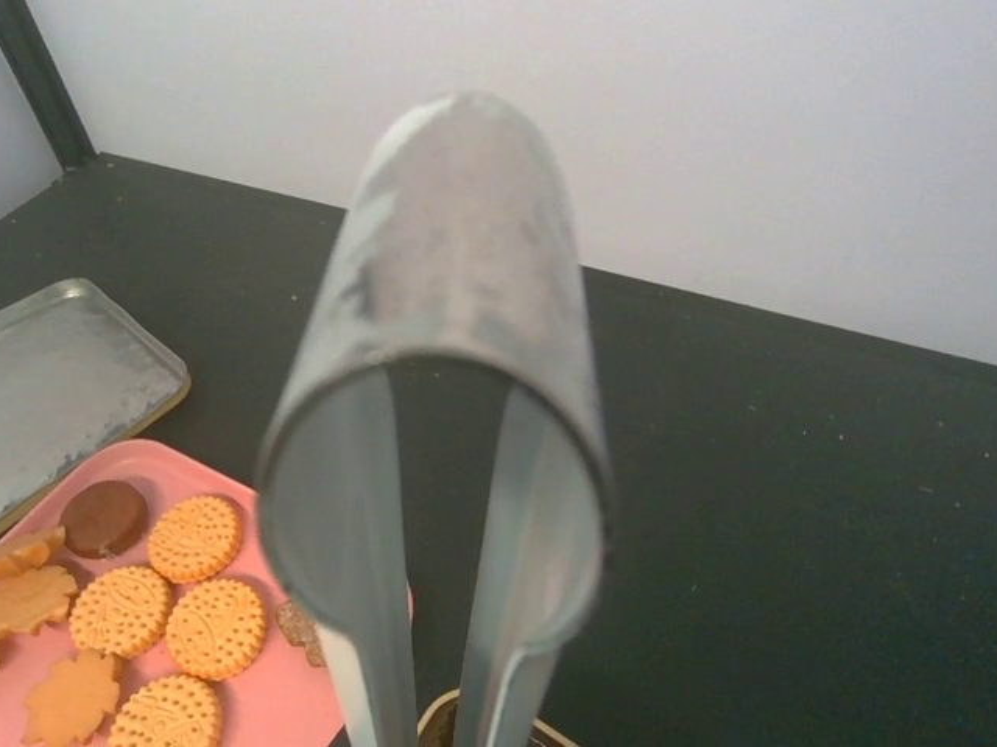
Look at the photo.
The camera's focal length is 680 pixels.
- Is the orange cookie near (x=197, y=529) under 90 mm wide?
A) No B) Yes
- B) Yes
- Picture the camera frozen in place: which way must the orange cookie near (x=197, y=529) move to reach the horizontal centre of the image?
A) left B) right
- B) right
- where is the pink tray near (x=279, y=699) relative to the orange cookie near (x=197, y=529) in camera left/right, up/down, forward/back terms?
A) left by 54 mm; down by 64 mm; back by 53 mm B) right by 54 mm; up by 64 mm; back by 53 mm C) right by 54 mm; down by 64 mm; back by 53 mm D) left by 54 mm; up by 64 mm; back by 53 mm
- C) right by 54 mm; down by 64 mm; back by 53 mm
